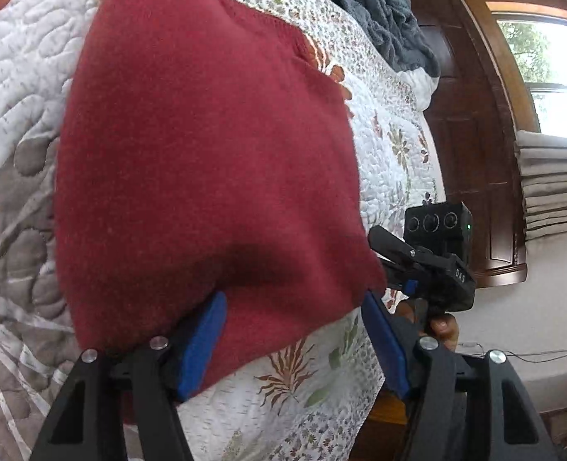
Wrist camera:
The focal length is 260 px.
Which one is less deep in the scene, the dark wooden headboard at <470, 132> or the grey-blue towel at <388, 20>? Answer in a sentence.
Between the dark wooden headboard at <470, 132> and the grey-blue towel at <388, 20>, the one more in the foreground is the grey-blue towel.
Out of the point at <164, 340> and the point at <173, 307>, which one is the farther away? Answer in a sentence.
Of the point at <164, 340> and the point at <173, 307>, the one sitting further away is the point at <173, 307>.
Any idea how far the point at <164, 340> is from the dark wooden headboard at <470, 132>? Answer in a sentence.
The distance from the point at <164, 340> to the dark wooden headboard at <470, 132> is 48.8 inches.
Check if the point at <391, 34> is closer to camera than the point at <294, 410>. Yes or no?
no
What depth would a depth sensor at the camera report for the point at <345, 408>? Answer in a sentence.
Seen from the camera, the point at <345, 408> lies at a depth of 10.9 inches.
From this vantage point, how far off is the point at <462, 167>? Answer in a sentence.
The point at <462, 167> lies at roughly 34.4 inches from the camera.
